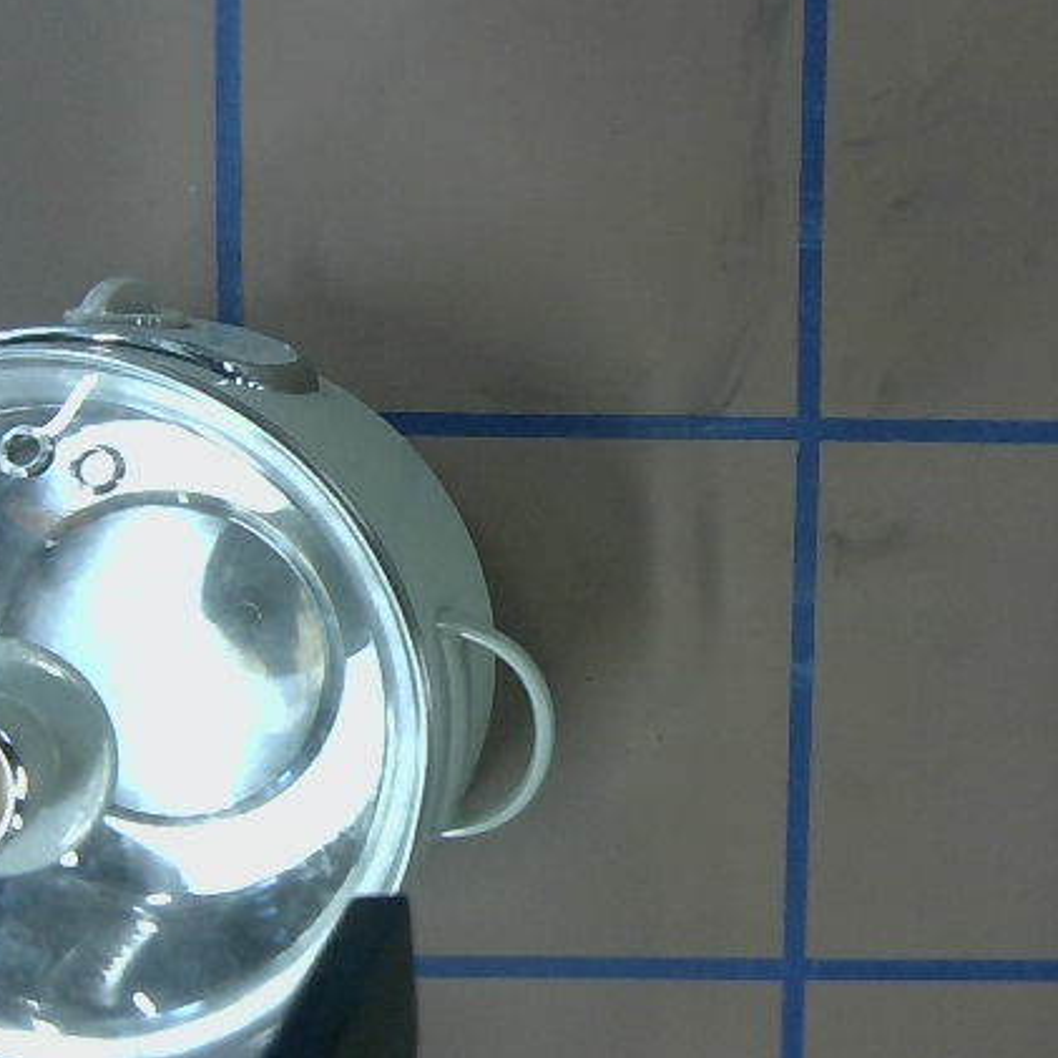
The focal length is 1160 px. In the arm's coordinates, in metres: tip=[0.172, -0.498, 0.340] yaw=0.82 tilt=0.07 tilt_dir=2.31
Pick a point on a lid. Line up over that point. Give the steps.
Lid: pixel (144, 760)
Where the gripper would land: (699, 596)
Error right in the picture ≈ -0.208 m
Error up in the picture ≈ -0.049 m
Picture right, in the arm's axes = (cos(yaw), sin(yaw)) = (cos(0.82), sin(0.82)) = (0.682, 0.731)
Picture up, in the arm's axes = (-sin(yaw), cos(yaw)) = (-0.731, 0.682)
Move = error right × picture right + error up × picture up = -0.208 × (0.682, 0.731) + (-0.049) × (-0.731, 0.682) = (-0.106, -0.185) m
Target = tip + move = (0.172, -0.498) + (-0.106, -0.185) = (0.066, -0.683) m
Length of the move = √((-0.106)² + (-0.185)²) = 0.213 m
Lined up before the move (within 0.02 m)? 0.213 ≥ 0.02, so no
